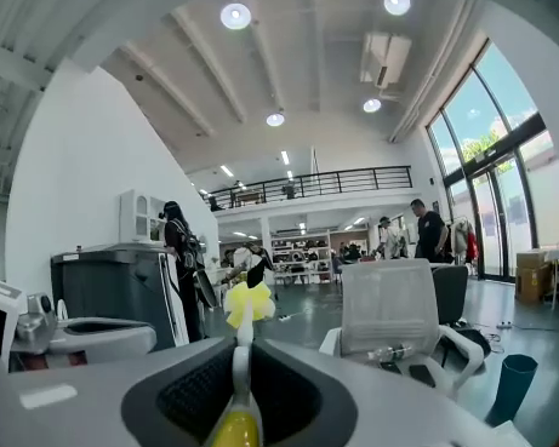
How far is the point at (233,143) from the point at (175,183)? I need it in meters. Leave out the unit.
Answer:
3.80
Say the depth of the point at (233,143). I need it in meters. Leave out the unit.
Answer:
6.17
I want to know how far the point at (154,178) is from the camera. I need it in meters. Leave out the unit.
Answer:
2.47
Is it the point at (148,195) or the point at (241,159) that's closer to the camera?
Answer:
point at (148,195)
